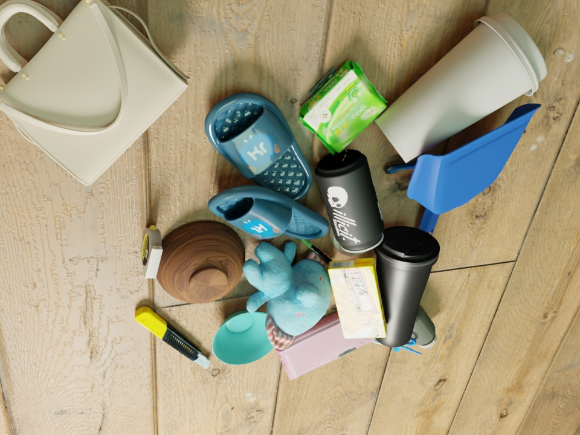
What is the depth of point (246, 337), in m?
0.947
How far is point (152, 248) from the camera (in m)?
0.804
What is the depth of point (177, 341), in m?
0.943
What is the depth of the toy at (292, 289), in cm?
90.4
